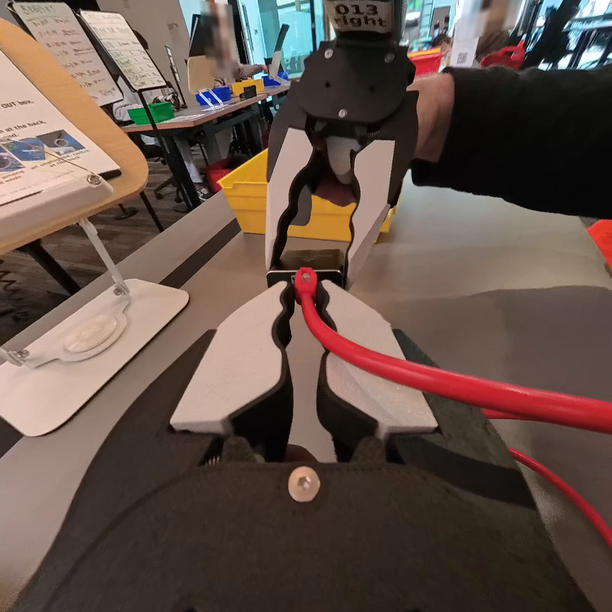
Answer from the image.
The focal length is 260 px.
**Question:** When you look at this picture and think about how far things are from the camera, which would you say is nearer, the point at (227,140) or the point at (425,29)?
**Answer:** the point at (227,140)

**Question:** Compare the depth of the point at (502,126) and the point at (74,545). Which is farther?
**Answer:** the point at (502,126)

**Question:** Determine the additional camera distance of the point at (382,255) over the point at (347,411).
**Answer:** 340 millimetres

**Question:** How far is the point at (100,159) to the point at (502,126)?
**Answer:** 395 millimetres

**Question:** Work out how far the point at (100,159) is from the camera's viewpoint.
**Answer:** 279 millimetres

